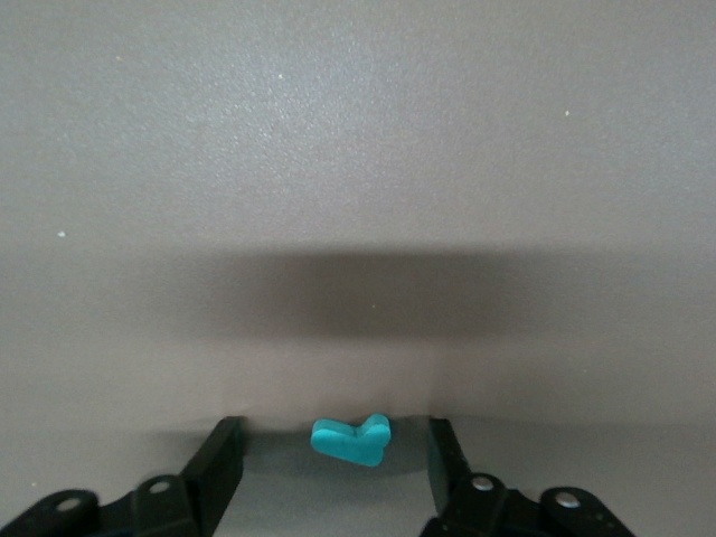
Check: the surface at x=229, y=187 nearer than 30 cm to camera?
Yep.

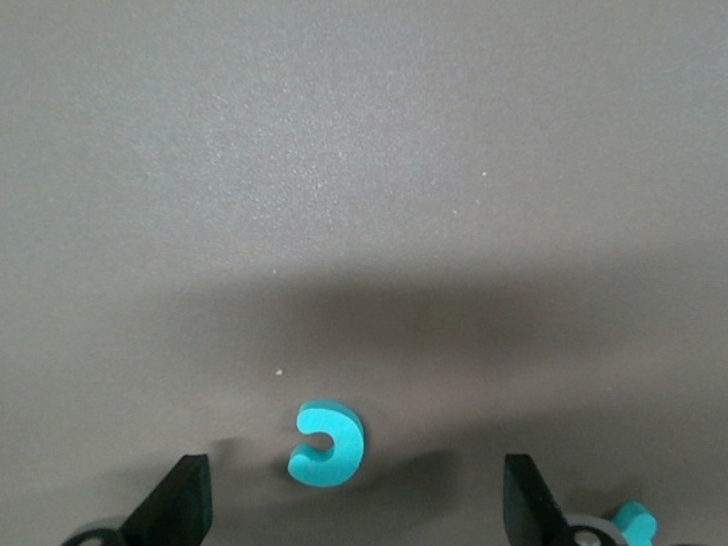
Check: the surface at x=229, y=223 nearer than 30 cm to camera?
Yep.

